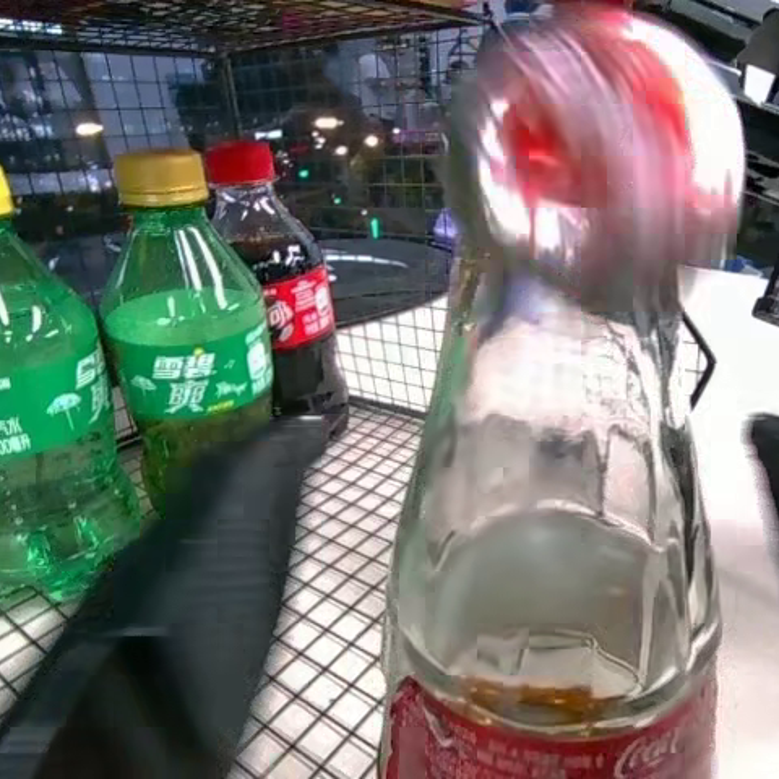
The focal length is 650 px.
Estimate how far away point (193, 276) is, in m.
0.239
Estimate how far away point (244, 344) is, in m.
0.249
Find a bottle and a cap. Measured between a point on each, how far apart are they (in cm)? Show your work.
Bottle: pixel (182, 307), depth ≈ 23.5 cm
Cap: pixel (161, 177), depth ≈ 22.5 cm
Gap across the image ≈ 4.5 cm
Depth gap = 23.5 - 22.5 = 1.0 cm
Straight-line distance = sqrt(gap across the image^2 + depth gap^2) = sqrt(4.5^2 + 1.0^2) = 4.6 cm
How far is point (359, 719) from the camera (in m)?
0.193
